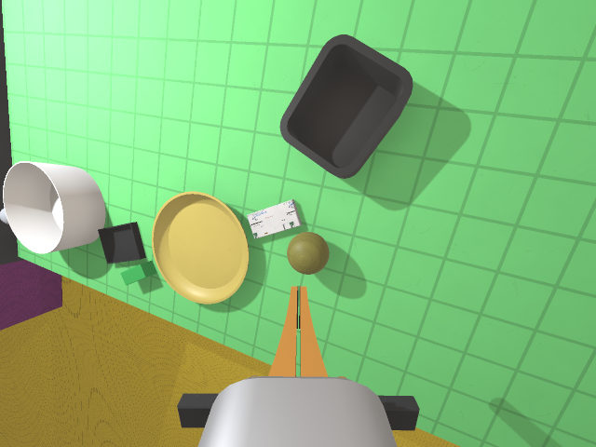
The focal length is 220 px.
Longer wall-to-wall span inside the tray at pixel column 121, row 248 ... 84 mm
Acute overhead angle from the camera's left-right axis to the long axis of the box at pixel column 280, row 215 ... 18°
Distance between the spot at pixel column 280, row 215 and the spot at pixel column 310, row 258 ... 84 mm
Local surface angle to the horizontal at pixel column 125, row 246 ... 0°
